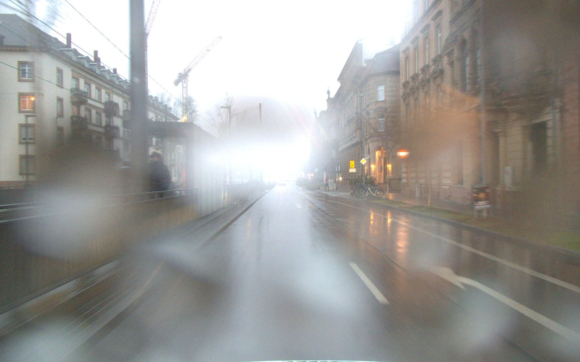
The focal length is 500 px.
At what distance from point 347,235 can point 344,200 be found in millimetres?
3069

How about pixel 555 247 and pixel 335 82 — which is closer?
pixel 555 247

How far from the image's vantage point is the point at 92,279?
6.13m

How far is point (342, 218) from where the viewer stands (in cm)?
4616

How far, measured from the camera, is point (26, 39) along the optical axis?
6.34m

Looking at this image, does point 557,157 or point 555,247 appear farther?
point 557,157

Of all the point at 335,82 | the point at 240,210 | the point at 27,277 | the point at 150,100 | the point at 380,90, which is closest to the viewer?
the point at 27,277

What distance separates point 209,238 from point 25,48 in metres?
6.54

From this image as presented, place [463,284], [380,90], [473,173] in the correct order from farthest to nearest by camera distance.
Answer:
1. [380,90]
2. [473,173]
3. [463,284]

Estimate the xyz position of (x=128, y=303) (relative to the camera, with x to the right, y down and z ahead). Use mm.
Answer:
(-1883, 1368, 5844)

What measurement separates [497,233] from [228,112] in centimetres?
1609

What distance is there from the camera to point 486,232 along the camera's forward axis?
15.4 m

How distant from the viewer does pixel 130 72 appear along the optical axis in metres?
9.48

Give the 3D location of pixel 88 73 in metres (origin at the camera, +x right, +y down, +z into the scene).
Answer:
(-25.55, -13.07, 63.42)

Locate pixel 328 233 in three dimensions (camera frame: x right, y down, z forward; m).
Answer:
(3.53, 4.63, 46.02)

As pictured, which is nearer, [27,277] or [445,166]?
[27,277]

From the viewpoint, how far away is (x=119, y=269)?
677 cm

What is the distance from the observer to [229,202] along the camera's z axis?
2179cm

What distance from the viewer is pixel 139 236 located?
26.2 ft

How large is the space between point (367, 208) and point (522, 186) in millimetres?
23166

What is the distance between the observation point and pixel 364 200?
44188mm

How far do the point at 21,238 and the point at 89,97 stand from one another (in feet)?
216

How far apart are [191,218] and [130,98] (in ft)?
12.5
